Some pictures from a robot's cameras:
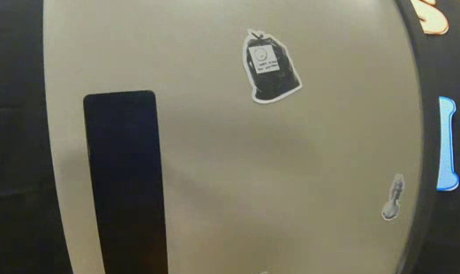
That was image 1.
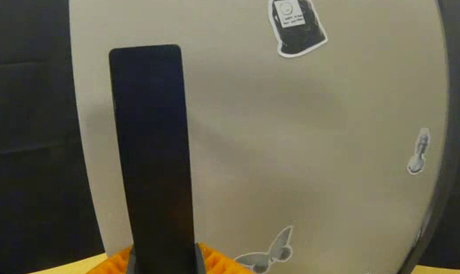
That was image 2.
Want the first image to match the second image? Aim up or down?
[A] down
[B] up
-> A
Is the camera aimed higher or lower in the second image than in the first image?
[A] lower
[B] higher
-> A
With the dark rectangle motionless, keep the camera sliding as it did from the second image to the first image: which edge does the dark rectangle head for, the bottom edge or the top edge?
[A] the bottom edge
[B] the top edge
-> A
